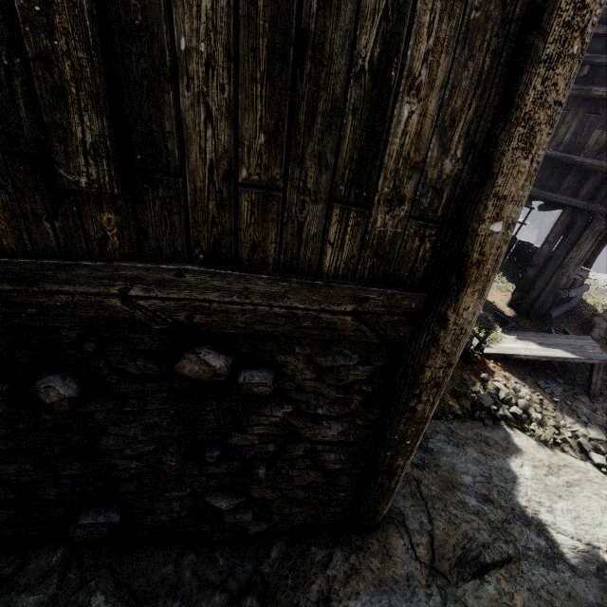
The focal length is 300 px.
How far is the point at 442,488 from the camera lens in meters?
3.93

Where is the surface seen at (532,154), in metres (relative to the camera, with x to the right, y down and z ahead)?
(1.16, -0.76, 1.54)

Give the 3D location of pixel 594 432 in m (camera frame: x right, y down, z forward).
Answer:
(5.13, 2.28, 5.36)

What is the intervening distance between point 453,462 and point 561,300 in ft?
23.9

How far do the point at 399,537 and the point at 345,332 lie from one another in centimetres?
284

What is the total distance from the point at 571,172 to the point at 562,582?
832 centimetres

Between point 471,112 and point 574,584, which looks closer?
point 471,112

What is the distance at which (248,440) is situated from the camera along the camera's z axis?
97.2 inches

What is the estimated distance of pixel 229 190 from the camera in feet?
4.91

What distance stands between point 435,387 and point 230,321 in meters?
1.60

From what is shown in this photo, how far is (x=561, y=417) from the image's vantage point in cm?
554

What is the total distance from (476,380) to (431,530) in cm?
299

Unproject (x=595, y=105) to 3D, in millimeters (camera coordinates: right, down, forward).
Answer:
(6625, -4492, 6895)

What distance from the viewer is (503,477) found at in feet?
14.0

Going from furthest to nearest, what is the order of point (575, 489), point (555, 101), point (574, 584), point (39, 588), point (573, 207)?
point (573, 207), point (575, 489), point (574, 584), point (39, 588), point (555, 101)

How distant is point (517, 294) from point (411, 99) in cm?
906

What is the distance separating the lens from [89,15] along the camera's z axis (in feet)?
3.47

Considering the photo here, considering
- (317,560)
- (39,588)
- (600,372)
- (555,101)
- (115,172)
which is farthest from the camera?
(600,372)

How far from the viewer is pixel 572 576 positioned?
3389mm

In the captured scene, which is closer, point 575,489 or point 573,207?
point 575,489

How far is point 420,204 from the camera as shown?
1.69 metres

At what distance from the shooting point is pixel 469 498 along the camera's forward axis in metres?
3.87

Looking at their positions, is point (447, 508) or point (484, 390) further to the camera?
point (484, 390)
